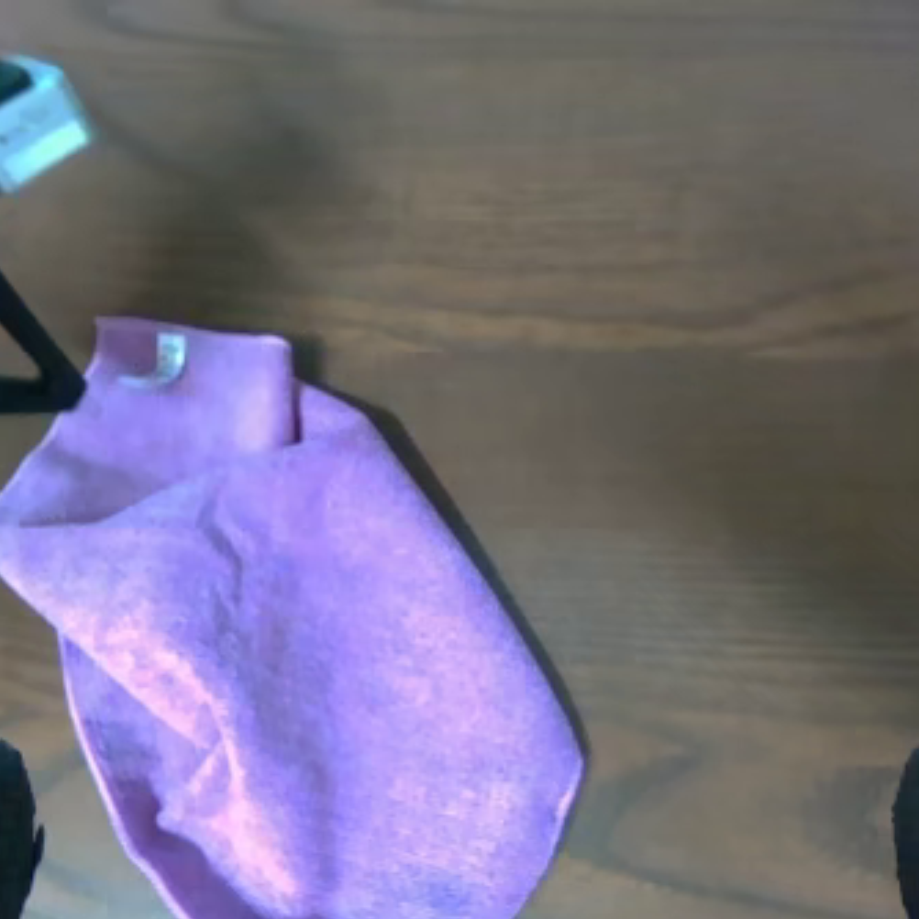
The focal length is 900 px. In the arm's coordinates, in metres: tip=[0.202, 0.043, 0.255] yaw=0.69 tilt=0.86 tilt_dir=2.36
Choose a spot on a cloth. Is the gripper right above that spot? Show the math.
Cloth: pixel (334, 755)
Going straight down, the gripper lands at: (534, 874)
Offset right in the image ~ -0.075 m
Offset up in the image ~ 0.043 m
Image right, in the arm's axes = (cos(yaw), sin(yaw)) = (cos(0.69), sin(0.69)) = (0.771, 0.637)
Image up, in the arm's axes = (-sin(yaw), cos(yaw)) = (-0.637, 0.771)
Move = offset right * image right + offset up * image up = -0.075 * (0.771, 0.637) + 0.043 * (-0.637, 0.771) = (-0.085, -0.015) m
Target = tip + move = (0.202, 0.043) + (-0.085, -0.015) = (0.117, 0.028) m
Length of the move = sqrt((-0.085)**2 + (-0.015)**2) = 0.086 m
Lined up (within 0.02 m)? 0.086 >= 0.02, so no
